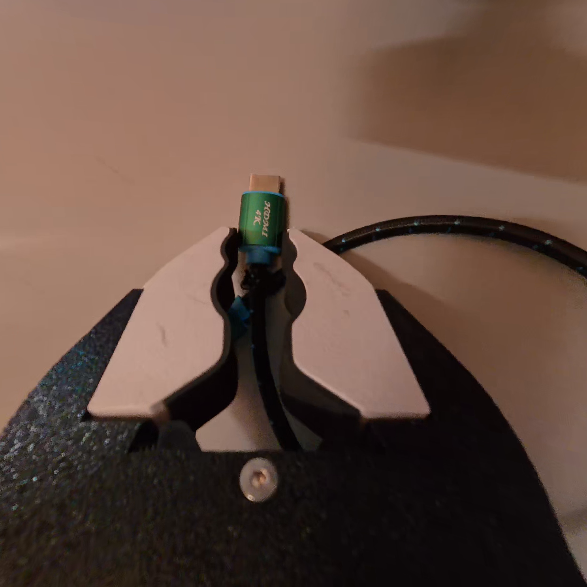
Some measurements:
The green HDMI plug seen at column 262, row 220 sits 135 millimetres from the camera.
Straight-line distance, the spot at column 558, row 326 to the green HDMI plug seen at column 262, row 220: 119 millimetres.
The distance from the camera to the spot at column 186, row 102 is 152 millimetres.
The spot at column 348, row 12 has a depth from the camera of 140 millimetres.
In terms of distance to the camera, between the spot at column 474, row 320 and the spot at column 17, row 239 the larger belongs to the spot at column 17, row 239.
Along the optical axis, the spot at column 20, row 53 is offset behind the spot at column 392, row 229 by 32 millimetres.
